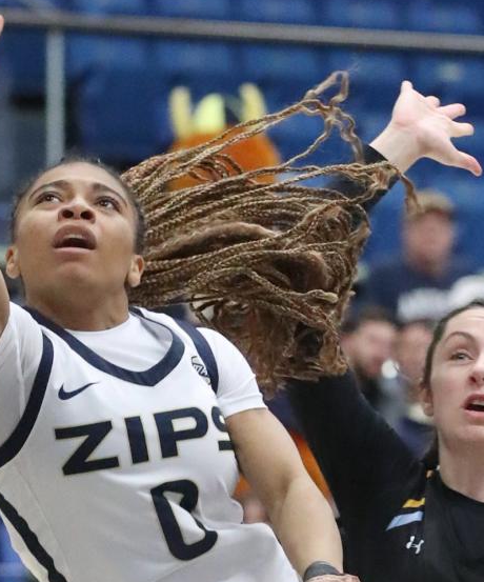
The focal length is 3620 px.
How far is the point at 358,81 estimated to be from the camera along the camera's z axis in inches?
547

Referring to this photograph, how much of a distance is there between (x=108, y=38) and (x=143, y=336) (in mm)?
7540

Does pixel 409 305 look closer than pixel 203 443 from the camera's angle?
No

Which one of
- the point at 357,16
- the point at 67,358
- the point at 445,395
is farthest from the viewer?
the point at 357,16

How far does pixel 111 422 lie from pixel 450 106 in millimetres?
1892

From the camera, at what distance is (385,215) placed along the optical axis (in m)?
13.6

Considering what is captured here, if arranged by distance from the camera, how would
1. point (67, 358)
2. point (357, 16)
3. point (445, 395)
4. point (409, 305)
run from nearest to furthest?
1. point (67, 358)
2. point (445, 395)
3. point (409, 305)
4. point (357, 16)

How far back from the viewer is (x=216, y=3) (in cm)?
1944

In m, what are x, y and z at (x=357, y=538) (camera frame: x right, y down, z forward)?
(0.23, 0.49, 7.19)

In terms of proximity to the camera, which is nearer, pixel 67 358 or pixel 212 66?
pixel 67 358

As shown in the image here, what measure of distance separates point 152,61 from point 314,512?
8048 mm

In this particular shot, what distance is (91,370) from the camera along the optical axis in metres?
5.92

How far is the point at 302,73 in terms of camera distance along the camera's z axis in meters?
13.7

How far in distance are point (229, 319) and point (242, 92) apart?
23.1 ft

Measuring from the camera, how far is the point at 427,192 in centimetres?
1384

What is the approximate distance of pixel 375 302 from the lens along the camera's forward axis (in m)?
13.1

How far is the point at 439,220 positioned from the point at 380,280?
1.04 feet

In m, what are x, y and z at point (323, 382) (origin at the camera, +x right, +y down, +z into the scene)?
(0.16, 0.18, 7.11)

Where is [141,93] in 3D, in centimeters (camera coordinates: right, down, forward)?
(-38, -75, 1368)

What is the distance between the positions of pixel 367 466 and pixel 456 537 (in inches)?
12.5

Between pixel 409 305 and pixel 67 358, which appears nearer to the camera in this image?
pixel 67 358

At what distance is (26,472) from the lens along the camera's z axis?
5841 millimetres

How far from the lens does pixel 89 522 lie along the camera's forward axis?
5.82 meters
